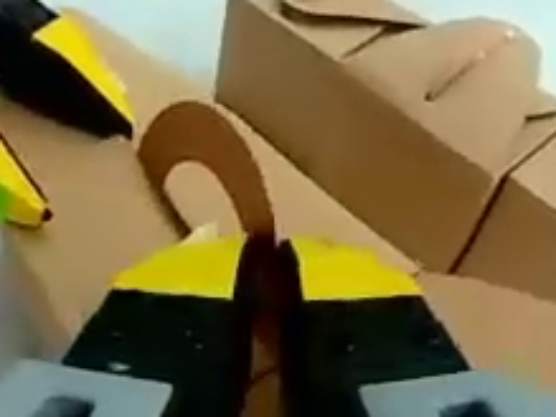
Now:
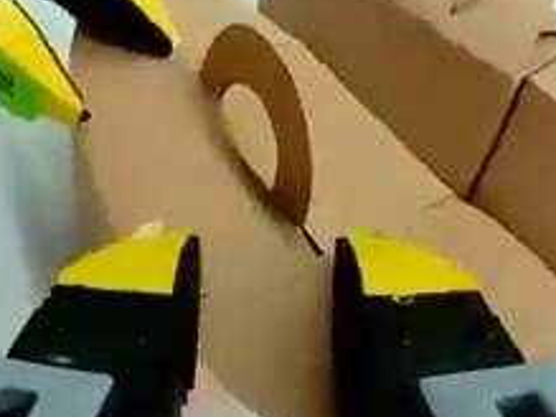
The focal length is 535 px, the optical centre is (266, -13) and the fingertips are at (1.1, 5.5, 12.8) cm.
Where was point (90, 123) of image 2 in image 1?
[50, 222]
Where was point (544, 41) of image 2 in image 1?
[527, 127]
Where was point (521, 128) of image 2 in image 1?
[501, 225]
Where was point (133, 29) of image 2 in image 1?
[86, 108]
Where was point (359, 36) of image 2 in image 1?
[324, 117]
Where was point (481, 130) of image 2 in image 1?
[456, 225]
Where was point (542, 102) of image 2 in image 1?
[524, 202]
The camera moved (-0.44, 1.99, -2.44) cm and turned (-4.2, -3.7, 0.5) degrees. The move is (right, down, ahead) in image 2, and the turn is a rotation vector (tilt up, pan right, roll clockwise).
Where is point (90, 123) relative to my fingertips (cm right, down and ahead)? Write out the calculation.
Match in image 1: (50, 222)
Lens distortion: too large to triangulate
Depth by eye ≈ 16.0 cm
Right of the camera ≈ -5.6 cm
Down from the camera ≈ 4.3 cm
From the fingertips = (right, down, depth) - fingertips = (-5.6, 4.3, 16.0) - (1.1, 5.5, 12.8) = (-6.7, -1.2, 3.2) cm
Is that point where the fingertips would close? no
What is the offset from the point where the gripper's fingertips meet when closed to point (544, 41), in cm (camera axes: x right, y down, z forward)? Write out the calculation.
Match in image 1: (527, 127)
Lens distortion: too large to triangulate
Depth by eye ≈ 23.4 cm
Right of the camera ≈ 13.5 cm
Down from the camera ≈ 2.7 cm
From the fingertips = (right, down, depth) - fingertips = (13.5, 2.7, 23.4) - (1.1, 5.5, 12.8) = (12.4, -2.8, 10.6) cm
Is that point where the fingertips would close? no
